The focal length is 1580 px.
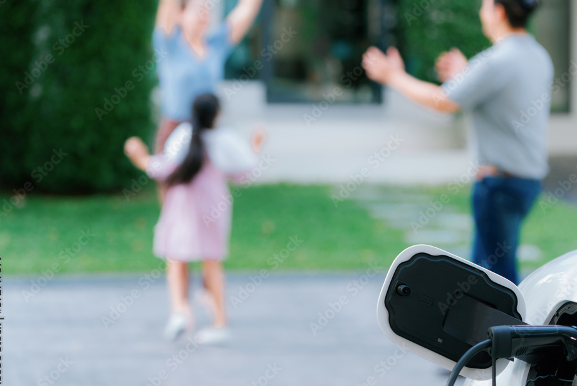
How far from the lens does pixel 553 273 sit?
3540 mm

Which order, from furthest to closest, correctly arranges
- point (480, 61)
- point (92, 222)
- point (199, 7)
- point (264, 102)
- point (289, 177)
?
point (264, 102) → point (289, 177) → point (92, 222) → point (199, 7) → point (480, 61)

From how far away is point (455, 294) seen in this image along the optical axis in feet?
10.4

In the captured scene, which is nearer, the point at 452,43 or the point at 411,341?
the point at 411,341

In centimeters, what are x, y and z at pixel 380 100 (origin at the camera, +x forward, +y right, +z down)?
(2852, 166, -166)

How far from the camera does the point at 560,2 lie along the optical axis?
2937 centimetres

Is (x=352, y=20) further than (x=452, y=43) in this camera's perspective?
Yes

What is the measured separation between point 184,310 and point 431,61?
15.6 m

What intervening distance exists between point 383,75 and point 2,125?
12.8 meters

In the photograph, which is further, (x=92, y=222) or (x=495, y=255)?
(x=92, y=222)

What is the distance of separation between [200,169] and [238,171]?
0.25m

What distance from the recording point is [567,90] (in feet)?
95.8

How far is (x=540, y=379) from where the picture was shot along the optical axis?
3311mm

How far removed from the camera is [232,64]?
2773 cm

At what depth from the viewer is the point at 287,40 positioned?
94.5 feet

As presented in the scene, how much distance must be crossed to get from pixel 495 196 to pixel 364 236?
7949 millimetres

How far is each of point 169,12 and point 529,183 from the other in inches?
160

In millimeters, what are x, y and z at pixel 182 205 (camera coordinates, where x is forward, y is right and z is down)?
(9722, -651, 77)

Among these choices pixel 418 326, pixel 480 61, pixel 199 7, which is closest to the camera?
pixel 418 326

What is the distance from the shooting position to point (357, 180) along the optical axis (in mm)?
22776

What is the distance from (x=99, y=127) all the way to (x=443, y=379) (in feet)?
36.5

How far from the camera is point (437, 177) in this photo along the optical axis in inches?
900

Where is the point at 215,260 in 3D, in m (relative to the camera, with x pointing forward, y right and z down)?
(9.85, -0.46, 0.42)
